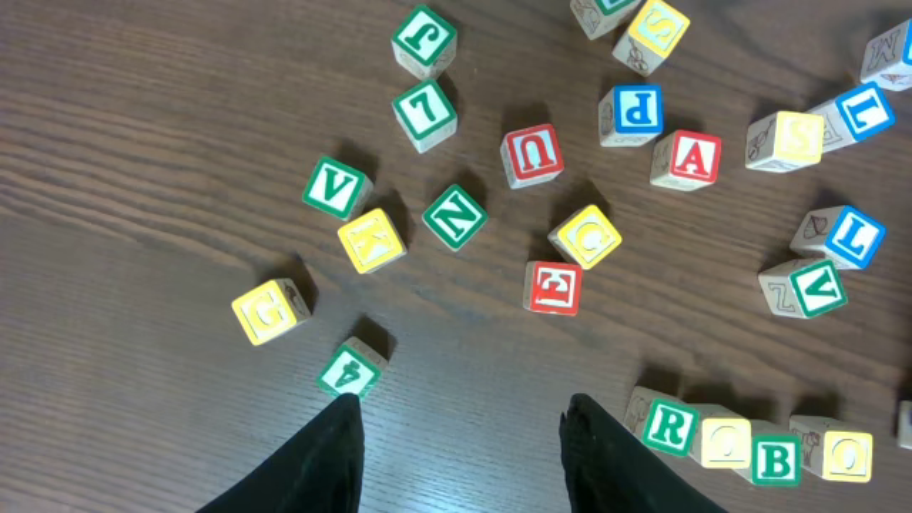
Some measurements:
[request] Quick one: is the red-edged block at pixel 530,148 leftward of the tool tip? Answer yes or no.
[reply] No
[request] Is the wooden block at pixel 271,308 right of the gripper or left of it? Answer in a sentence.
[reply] To grasp the wooden block at pixel 271,308, the jaws have to slide left.
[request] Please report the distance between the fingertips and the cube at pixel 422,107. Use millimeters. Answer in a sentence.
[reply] The cube at pixel 422,107 sits 222 mm from the gripper's fingertips.
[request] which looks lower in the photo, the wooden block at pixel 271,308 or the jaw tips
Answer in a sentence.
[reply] In the photo, the jaw tips appear lower than the wooden block at pixel 271,308.
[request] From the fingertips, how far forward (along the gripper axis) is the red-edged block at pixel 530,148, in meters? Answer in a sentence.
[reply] In the gripper's forward direction, the gap from the tips to the red-edged block at pixel 530,148 measures 0.209 m.
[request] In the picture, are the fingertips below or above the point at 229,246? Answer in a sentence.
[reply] In the picture, the fingertips are below the point at 229,246.
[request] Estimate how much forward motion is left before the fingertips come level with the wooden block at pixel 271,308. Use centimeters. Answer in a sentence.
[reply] Looking down the gripper's axis, the fingertips are behind the wooden block at pixel 271,308 by 16.1 cm.
